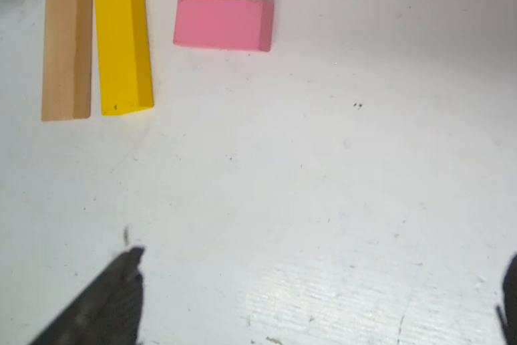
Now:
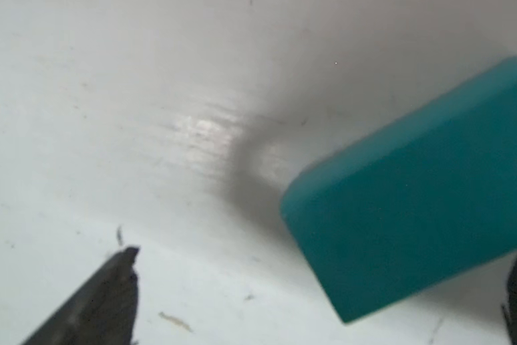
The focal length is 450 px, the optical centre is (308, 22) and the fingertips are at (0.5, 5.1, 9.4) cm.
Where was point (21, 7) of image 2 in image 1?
[197, 179]
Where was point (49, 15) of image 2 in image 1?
[211, 182]
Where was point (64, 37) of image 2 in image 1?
[218, 191]
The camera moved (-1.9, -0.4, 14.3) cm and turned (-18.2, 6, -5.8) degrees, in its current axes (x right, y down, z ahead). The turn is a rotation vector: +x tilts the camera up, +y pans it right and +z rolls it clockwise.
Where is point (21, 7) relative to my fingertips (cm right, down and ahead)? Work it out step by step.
Same point in image 1: (197, 179)
Lens distortion: small
Without the rotation = (197, 179) rotated by (18.2, -6, 5.8) degrees = (145, 19)
Disparity in x = 145 - 21 = 124 px
Pixels from centre = 145 - 308 = -163 px
Depth = (focal length × move right - pixels from centre × move ahead) / disparity = (450 × (-1.9) - (-163) × 14.3) / 124 = (-855 - (-2330.9)) / 124 = 1475.9 / 124 = 11.9 cm
Right of the camera = (x - centre x) × depth / focal length = (21 - 308) × 11.9 / 450 = -7.6 cm
Down from the camera = (y - centre y) × depth / focal length = (7 - 22) × 11.9 / 450 = -0.4 cm
Offset = (right, down, depth) - fingertips = (-7.6, -0.4, 11.9) - (0.5, 5.1, 9.4) = (-8.1, -5.5, 2.5) cm
Is that point where the fingertips would close? no
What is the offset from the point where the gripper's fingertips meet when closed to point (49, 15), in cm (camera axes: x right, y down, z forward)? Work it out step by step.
Same point in image 1: (211, 182)
Lens distortion: small
Without the rotation = (211, 182) rotated by (18.2, -6, 5.8) degrees = (159, 23)
Disparity in x = 159 - 49 = 110 px
Pixels from centre = 159 - 308 = -149 px
Depth = (focal length × move right - pixels from centre × move ahead) / disparity = (450 × (-1.9) - (-149) × 14.3) / 110 = (-855 - (-2130.7)) / 110 = 1275.7 / 110 = 11.6 cm
Right of the camera = (x - centre x) × depth / focal length = (49 - 308) × 11.6 / 450 = -6.7 cm
Down from the camera = (y - centre y) × depth / focal length = (15 - 22) × 11.6 / 450 = -0.2 cm
Offset = (right, down, depth) - fingertips = (-6.7, -0.2, 11.6) - (0.5, 5.1, 9.4) = (-7.2, -5.3, 2.2) cm
Is that point where the fingertips would close? no
